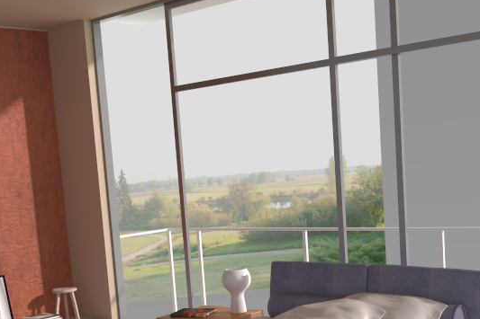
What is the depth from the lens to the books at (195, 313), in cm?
624.2
